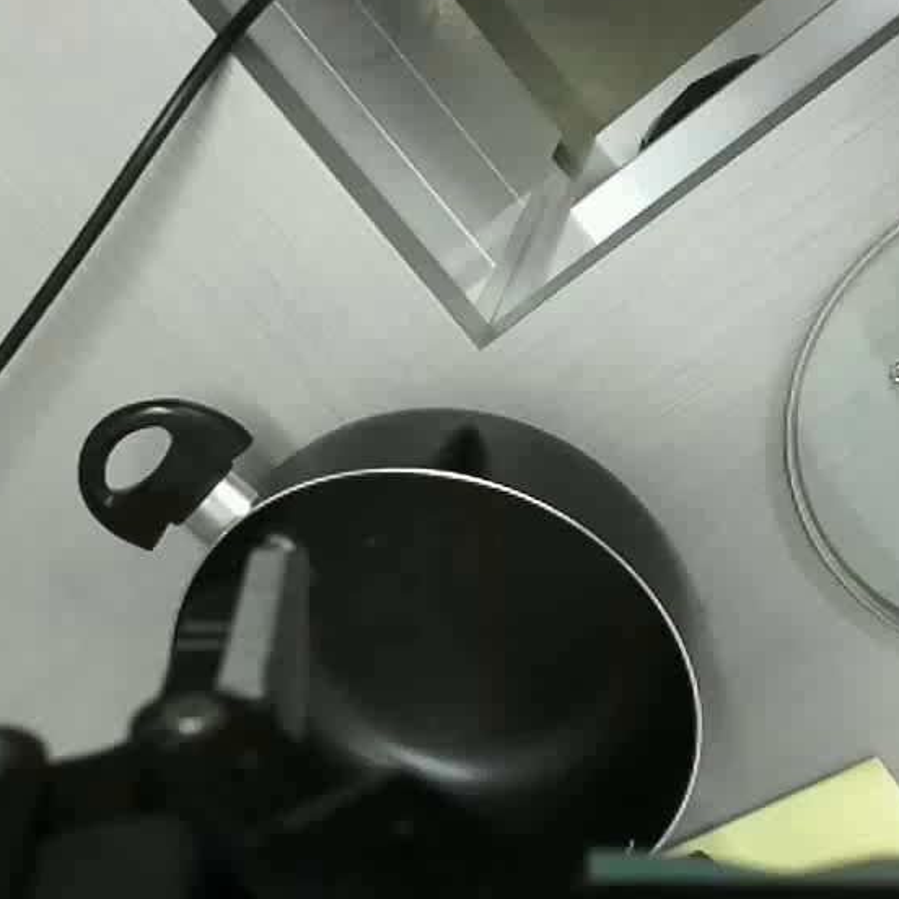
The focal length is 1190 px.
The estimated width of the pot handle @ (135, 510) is 76mm.
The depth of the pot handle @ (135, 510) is 518mm.
